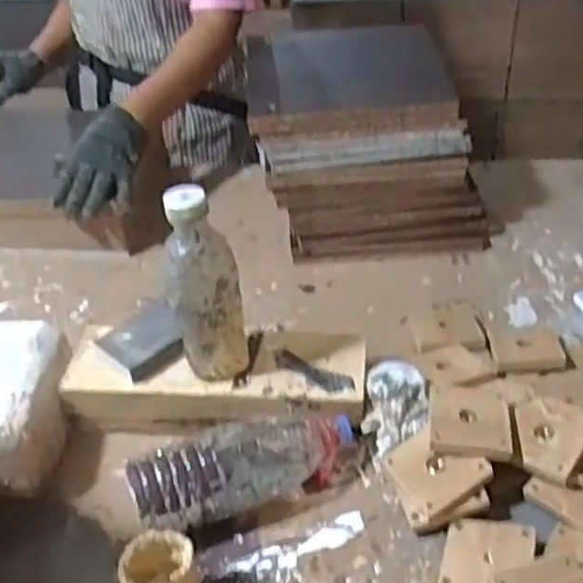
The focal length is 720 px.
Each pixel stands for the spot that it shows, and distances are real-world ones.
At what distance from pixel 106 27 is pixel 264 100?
453mm

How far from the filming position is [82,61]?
145.1cm

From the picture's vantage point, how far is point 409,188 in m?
1.056

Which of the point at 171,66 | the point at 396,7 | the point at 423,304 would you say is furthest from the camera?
the point at 396,7

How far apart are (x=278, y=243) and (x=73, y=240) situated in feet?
1.030

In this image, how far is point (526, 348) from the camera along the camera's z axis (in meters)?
0.883

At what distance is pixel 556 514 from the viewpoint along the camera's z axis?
0.688 m

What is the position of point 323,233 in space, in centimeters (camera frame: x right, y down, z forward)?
(4.8, -8.3, 107.0)

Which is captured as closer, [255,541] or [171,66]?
[255,541]

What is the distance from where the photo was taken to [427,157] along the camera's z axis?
104.2cm

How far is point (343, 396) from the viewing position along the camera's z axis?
769 mm

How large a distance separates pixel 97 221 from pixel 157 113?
258 mm

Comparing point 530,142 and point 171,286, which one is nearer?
point 171,286

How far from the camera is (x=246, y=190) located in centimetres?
127.3

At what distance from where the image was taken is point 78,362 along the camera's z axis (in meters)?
0.846

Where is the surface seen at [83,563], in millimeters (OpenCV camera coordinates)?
(-205, 269, 692)

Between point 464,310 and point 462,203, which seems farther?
point 462,203

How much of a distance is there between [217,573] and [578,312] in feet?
1.996

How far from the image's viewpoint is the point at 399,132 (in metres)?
1.014

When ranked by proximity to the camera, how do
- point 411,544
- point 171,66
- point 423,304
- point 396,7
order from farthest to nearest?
point 396,7 > point 171,66 > point 423,304 > point 411,544

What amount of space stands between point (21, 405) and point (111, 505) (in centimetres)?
14.2

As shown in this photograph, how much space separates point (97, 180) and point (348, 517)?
61.5 centimetres

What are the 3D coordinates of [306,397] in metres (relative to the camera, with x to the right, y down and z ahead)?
(0.016, 0.116, 0.775)
